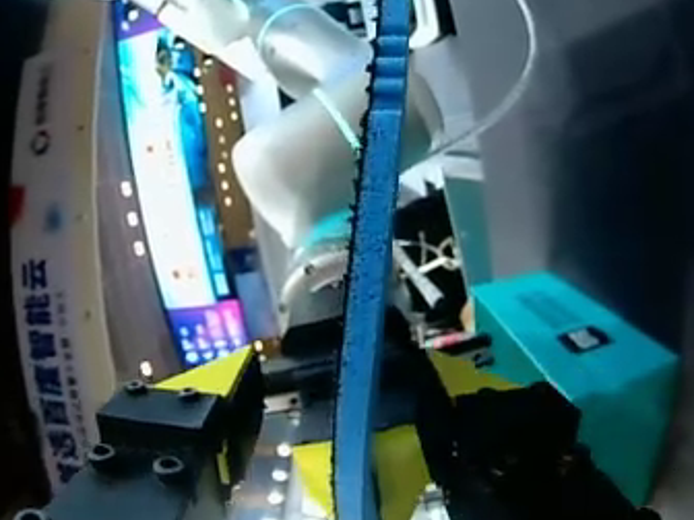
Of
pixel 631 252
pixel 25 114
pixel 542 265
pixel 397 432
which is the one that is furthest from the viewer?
pixel 25 114

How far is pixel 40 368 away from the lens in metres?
4.756

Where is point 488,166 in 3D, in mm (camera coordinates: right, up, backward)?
(308, 197, -899)

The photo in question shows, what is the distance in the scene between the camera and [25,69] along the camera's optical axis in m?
4.170

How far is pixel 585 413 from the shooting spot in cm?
36.1

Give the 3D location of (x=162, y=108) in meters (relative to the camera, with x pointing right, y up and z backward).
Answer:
(-2.648, 2.085, -5.552)

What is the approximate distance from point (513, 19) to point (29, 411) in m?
6.508

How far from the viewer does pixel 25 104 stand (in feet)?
14.043

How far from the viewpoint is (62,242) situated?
15.285ft

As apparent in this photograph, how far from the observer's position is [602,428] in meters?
0.367

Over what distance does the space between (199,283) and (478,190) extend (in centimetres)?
586.9

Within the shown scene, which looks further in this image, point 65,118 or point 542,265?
point 65,118

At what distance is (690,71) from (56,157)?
5.875 meters

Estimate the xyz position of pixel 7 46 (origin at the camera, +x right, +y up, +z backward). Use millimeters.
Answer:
(-4352, 2480, -3791)

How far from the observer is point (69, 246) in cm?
467.4

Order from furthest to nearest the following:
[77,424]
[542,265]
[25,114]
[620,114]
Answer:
[77,424]
[25,114]
[542,265]
[620,114]

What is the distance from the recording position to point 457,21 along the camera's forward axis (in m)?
0.849

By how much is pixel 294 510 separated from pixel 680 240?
7103mm

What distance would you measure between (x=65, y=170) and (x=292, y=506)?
19.204ft

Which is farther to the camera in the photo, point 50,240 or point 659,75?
point 50,240

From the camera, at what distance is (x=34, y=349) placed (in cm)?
472.2

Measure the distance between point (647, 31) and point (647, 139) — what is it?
0.110 meters

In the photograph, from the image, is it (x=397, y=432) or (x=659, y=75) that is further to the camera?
(x=659, y=75)
